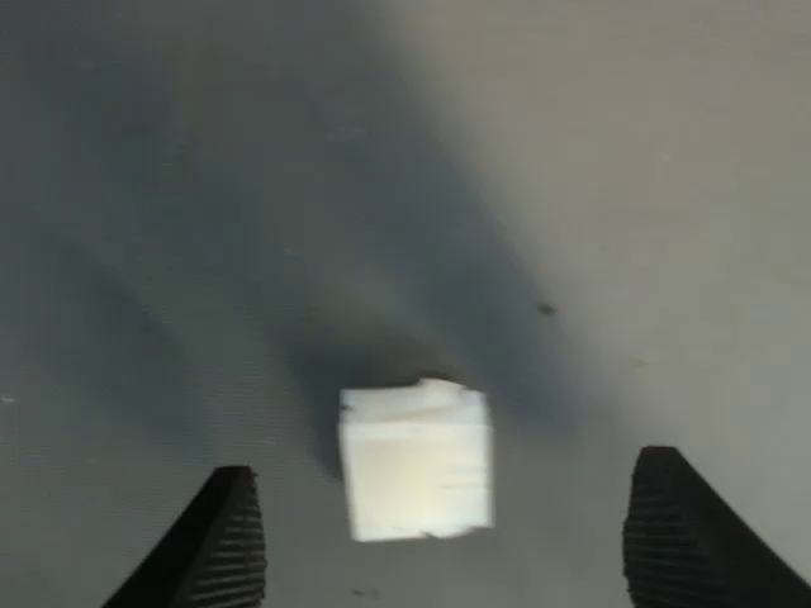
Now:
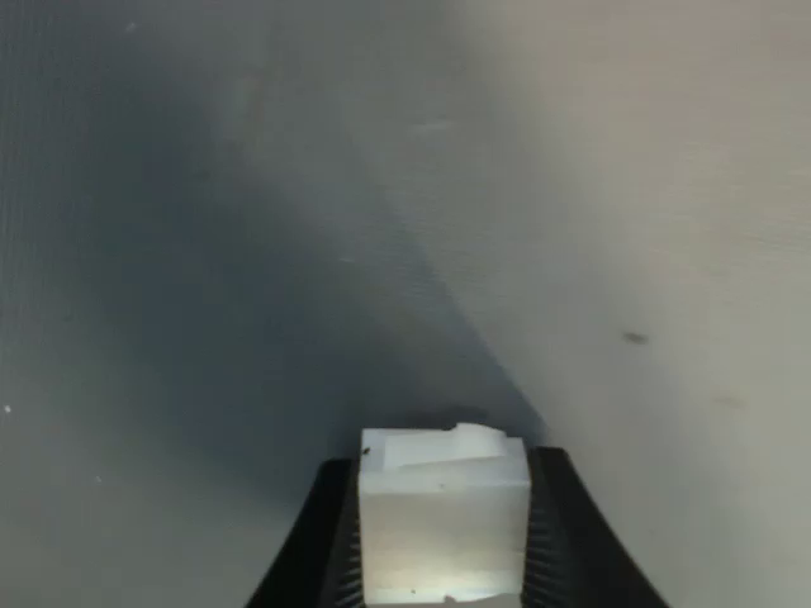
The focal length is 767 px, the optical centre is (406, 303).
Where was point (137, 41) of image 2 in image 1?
[108, 78]
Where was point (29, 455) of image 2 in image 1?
[32, 441]
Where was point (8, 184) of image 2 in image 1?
[4, 203]
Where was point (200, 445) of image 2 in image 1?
[182, 426]
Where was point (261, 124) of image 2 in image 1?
[216, 143]
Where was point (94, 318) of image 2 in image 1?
[83, 316]
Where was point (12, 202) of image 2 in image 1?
[8, 218]
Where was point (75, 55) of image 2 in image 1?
[56, 92]
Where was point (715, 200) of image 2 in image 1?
[608, 190]
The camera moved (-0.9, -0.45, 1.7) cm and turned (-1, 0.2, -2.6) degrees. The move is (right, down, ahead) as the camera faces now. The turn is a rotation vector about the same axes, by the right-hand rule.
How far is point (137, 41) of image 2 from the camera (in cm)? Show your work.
Same point in image 1: (108, 78)
Lens distortion: small
Corrected for the turn = (108, 78) rotated by (1, -0.2, 2.6) degrees = (114, 50)
Shift in x = 114 − 137 = -23 px
Pixels from centre = 114 − 406 = -292 px
Depth = (focal length × move right − pixels from centre × move ahead) / shift = (767 × (-0.9) − (-292) × 1.7) / (-23) = (-690.3 − (-496.4)) / (-23) = -193.9 / (-23) = 8.4 cm
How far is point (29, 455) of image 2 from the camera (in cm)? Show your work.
Same point in image 1: (32, 441)
Lens distortion: small
Corrected for the turn = (32, 441) rotated by (1, -0.2, 2.6) degrees = (24, 410)
Shift in y = 410 − 455 = -45 px
Pixels from centre = 410 − 303 = 107 px
Depth = (focal length × move down − pixels from centre × move ahead) / shift = (767 × (-0.45) − 107 × 1.7) / (-45) = (-345.15 − 181.9) / (-45) = -527.05 / (-45) = 11.7 cm
